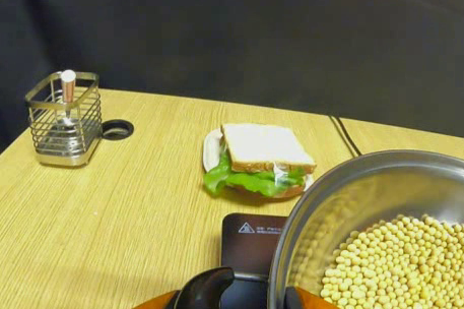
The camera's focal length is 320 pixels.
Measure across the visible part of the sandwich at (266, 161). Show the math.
Actual size ≈ 14.0 cm
Edges: (204, 157), (313, 164)
Size in the image = √((313 - 204)² + (164 - 157)²) = 109 px
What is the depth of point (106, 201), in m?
0.339
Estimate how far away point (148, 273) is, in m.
0.268
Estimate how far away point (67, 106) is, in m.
0.315
